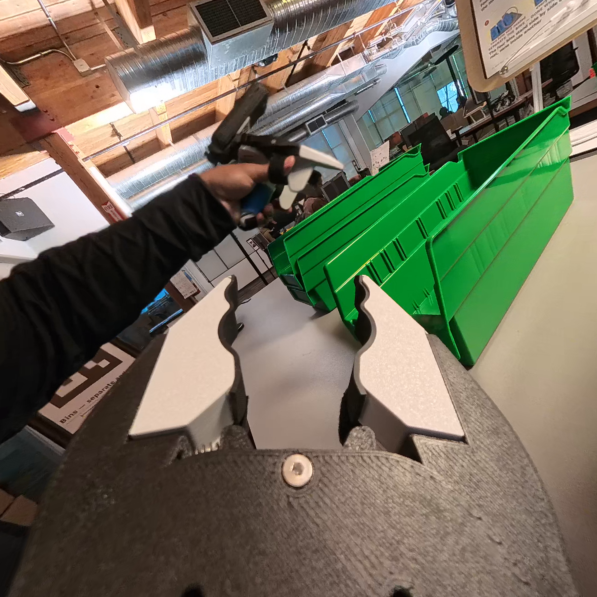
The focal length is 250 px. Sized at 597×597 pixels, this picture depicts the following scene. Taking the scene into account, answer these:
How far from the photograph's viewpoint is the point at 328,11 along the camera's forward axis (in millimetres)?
2751

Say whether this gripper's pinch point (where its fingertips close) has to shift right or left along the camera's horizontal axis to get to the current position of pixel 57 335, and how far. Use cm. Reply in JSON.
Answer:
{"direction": "left", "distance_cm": 31.1}

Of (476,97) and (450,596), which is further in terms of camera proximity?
(476,97)

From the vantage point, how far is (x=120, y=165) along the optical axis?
4520 millimetres

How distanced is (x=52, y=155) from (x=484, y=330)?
363.9 centimetres

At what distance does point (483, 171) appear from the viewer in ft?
1.05

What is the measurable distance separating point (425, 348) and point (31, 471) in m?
2.96

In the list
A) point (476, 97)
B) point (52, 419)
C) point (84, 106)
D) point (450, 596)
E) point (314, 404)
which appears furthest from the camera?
point (476, 97)

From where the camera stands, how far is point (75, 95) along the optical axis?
96.51 inches

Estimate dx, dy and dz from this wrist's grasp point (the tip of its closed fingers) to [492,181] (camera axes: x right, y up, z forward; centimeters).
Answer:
(13.4, 6.5, 1.8)

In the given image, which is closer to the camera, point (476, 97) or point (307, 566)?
point (307, 566)

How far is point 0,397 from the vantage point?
0.918 ft

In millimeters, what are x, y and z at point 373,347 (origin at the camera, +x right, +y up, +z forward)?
(26, -17, 85)

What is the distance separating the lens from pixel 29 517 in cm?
156.0

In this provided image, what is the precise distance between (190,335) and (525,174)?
0.27 metres

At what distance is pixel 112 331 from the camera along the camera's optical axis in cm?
36.8

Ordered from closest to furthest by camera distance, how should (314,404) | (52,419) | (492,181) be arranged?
(492,181) < (314,404) < (52,419)

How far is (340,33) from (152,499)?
6136 mm

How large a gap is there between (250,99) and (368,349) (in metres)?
0.42

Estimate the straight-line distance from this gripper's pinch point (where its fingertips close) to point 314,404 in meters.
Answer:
0.14

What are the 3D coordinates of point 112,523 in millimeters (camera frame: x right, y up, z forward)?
(-32, -39, 43)

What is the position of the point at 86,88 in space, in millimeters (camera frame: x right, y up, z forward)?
(-2092, 2079, 2476)

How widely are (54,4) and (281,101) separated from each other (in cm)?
342.2

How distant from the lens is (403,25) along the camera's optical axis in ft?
16.05

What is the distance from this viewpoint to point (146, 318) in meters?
4.41

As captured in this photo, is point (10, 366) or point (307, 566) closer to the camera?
point (307, 566)

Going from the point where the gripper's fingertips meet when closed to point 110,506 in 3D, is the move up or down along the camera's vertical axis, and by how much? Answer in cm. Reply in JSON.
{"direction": "down", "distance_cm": 5.4}
